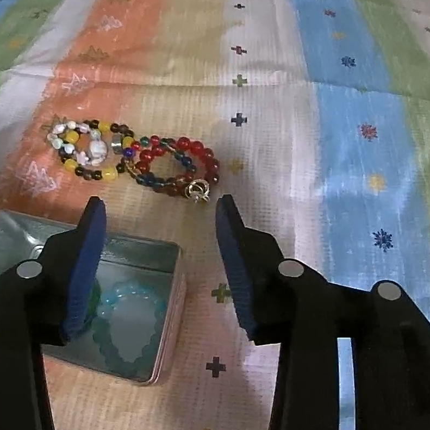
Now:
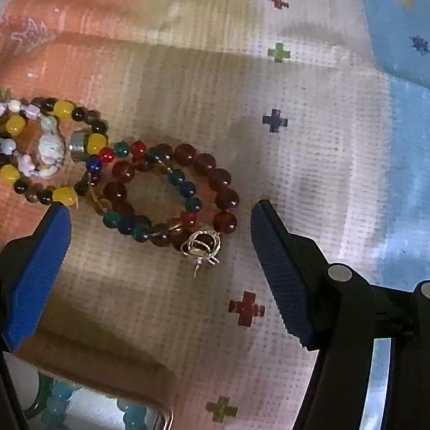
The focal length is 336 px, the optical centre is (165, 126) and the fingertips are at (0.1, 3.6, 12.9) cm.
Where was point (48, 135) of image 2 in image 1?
[95, 141]
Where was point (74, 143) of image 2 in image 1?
[114, 141]
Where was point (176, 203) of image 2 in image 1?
[180, 170]
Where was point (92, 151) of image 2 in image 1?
[125, 145]
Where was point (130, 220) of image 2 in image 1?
[152, 180]
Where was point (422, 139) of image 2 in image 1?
[345, 119]
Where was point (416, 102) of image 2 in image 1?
[339, 97]
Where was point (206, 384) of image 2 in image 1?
[210, 278]
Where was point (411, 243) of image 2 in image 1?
[347, 185]
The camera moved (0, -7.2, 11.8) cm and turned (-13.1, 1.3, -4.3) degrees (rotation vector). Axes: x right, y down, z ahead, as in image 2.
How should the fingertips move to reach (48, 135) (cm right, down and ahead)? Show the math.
Match in image 1: (95, 141)
Lens distortion: small
Corrected for the turn = (95, 141) rotated by (13.1, -1.3, 4.3) degrees = (88, 58)
Parallax in y = 58 - 135 = -77 px
Pixels from centre = 58 - 126 = -68 px
Depth = (focal length * move down - pixels from centre * move ahead) / parallax = (336 * (-7.2) - (-68) * 11.8) / (-77) = (-2419.2 - (-802.4)) / (-77) = -1616.8 / (-77) = 21.0 cm
Right of the camera ~ -7.7 cm
Down from the camera ~ 0.6 cm
From the fingertips = (right, down, depth) - fingertips = (-7.7, 0.6, 21.0) - (0.1, 3.6, 12.9) = (-7.8, -3.0, 8.1) cm
Between the fingers? no
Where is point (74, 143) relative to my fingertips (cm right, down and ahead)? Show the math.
Match in image 1: (114, 141)
Lens distortion: small
Corrected for the turn = (114, 141) rotated by (13.1, -1.3, 4.3) degrees = (107, 59)
Parallax in y = 59 - 143 = -84 px
Pixels from centre = 59 - 126 = -67 px
Depth = (focal length * move down - pixels from centre * move ahead) / parallax = (336 * (-7.2) - (-67) * 11.8) / (-84) = (-2419.2 - (-790.6)) / (-84) = -1628.6 / (-84) = 19.4 cm
Right of the camera = (x - centre x) * depth / focal length = (74 - 165) * 19.4 / 336 = -5.3 cm
Down from the camera = (y - centre y) * depth / focal length = (143 - 126) * 19.4 / 336 = 1.0 cm
From the fingertips = (right, down, depth) - fingertips = (-5.3, 1.0, 19.4) - (0.1, 3.6, 12.9) = (-5.4, -2.6, 6.5) cm
Between the fingers? no
